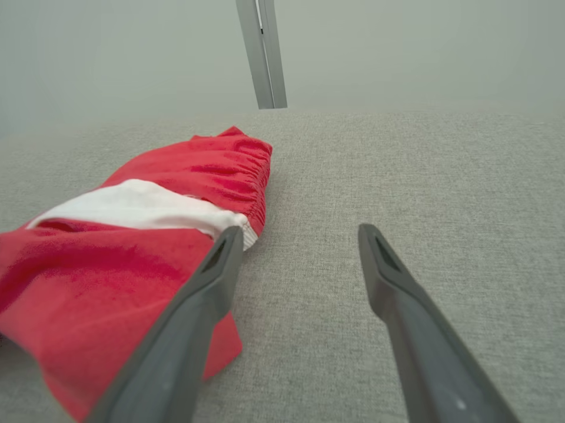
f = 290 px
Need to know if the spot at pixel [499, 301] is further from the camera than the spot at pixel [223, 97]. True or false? False
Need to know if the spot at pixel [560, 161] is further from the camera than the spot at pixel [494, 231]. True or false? True
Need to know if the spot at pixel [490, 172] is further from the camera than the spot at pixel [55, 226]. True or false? True
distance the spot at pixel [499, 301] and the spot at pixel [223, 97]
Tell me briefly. Roughly 695 mm.
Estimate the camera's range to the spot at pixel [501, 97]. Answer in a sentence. The spot at pixel [501, 97] sits about 573 mm away.
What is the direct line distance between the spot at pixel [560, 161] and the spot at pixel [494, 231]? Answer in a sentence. It comes to 108 mm.
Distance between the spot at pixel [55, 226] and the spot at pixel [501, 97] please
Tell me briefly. approx 746 mm
